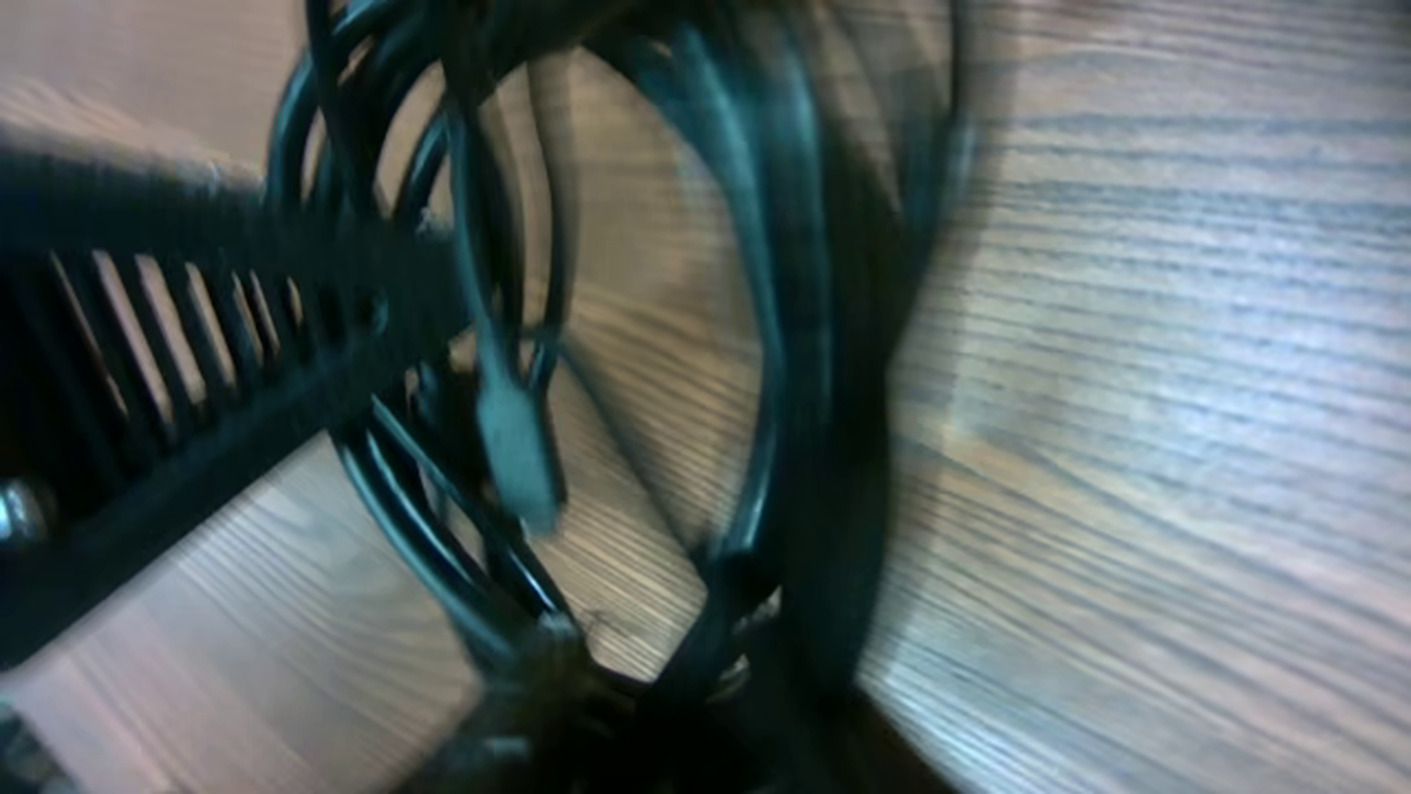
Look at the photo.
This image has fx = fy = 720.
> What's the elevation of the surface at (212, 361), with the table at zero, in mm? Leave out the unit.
188
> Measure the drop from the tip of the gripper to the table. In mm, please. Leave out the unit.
158
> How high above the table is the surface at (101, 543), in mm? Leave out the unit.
198
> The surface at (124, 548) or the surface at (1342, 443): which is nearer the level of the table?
surface at (1342, 443)
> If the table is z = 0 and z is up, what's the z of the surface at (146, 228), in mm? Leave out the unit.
198
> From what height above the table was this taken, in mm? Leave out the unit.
243
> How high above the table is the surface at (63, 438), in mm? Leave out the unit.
201
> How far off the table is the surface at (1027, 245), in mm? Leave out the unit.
0
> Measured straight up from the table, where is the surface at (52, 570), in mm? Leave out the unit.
203
